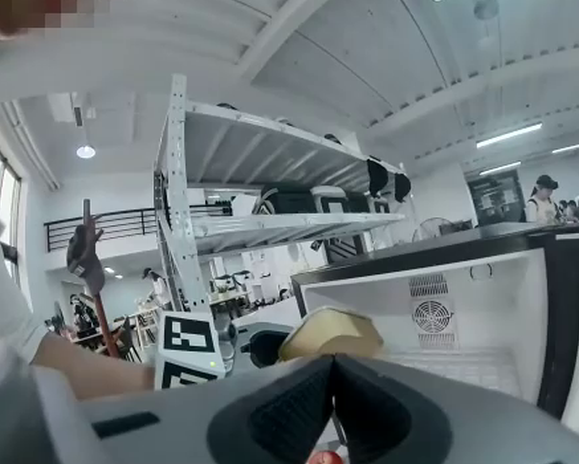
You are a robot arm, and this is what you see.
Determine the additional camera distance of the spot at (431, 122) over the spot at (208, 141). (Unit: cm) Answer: About 162 cm
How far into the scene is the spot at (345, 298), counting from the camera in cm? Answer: About 45 cm
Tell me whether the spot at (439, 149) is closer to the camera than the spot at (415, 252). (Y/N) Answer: N
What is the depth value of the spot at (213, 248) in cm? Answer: About 110 cm
